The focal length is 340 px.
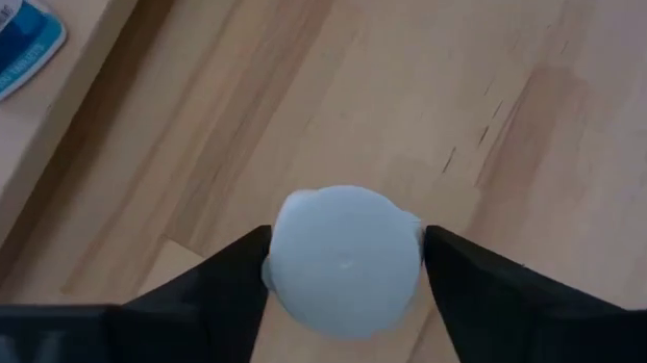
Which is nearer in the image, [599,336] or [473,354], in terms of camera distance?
[599,336]

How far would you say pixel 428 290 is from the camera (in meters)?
0.163

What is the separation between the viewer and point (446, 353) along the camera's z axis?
158 millimetres

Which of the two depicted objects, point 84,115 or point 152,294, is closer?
point 152,294

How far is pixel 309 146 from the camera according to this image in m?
0.177

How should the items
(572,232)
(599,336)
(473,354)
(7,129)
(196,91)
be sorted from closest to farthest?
(599,336), (473,354), (7,129), (572,232), (196,91)

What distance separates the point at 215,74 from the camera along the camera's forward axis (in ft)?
0.610

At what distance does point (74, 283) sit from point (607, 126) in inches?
11.25

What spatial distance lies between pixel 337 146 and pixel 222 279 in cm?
11.7

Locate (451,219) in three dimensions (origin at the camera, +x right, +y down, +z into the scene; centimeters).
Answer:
(6.3, 1.9, 16.7)

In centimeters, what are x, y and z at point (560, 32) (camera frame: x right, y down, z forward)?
(12.3, -7.8, 17.5)

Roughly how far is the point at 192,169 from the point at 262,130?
4.3 centimetres

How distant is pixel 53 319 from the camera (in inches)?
1.30

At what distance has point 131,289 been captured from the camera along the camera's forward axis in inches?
6.83

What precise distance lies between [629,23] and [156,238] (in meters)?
0.269

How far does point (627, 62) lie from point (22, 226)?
1.082 ft

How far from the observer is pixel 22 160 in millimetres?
141

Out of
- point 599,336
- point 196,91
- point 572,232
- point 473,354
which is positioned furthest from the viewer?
point 196,91

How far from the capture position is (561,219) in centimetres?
16.3

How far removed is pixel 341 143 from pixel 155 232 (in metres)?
0.108

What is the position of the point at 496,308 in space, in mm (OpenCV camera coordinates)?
(36, 27, 70)

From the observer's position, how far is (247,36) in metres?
0.188
